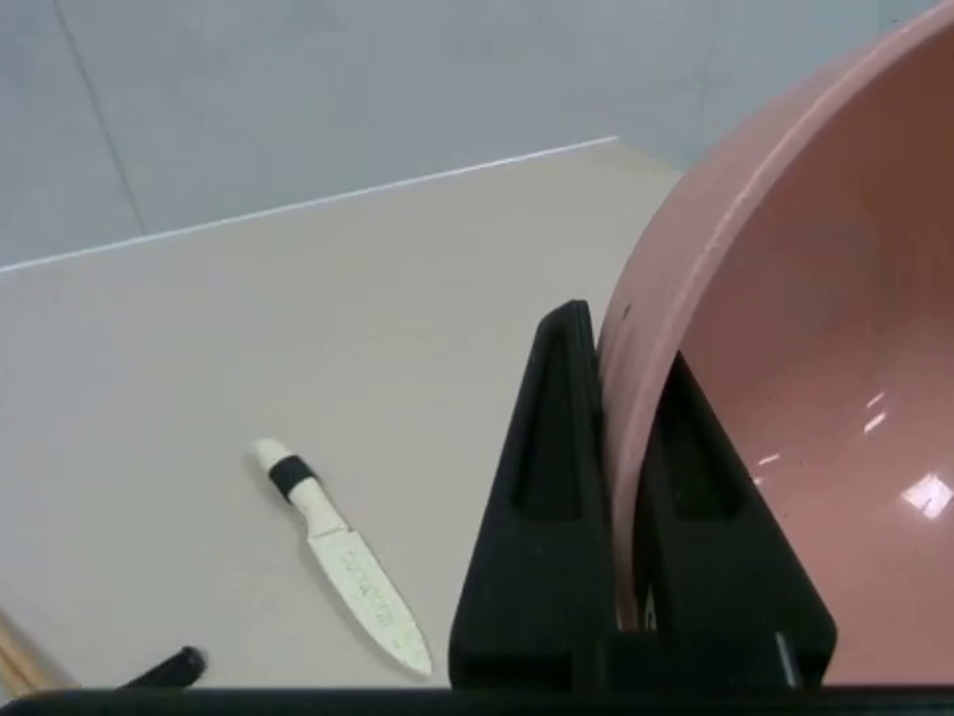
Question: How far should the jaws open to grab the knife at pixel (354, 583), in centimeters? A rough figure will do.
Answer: roughly 3 cm

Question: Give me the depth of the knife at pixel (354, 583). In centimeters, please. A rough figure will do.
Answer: It's roughly 37 cm from the lens.

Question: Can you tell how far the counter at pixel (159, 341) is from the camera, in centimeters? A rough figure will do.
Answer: Roughly 58 cm.

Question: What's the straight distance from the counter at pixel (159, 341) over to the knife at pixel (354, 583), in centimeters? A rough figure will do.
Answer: Around 35 cm.

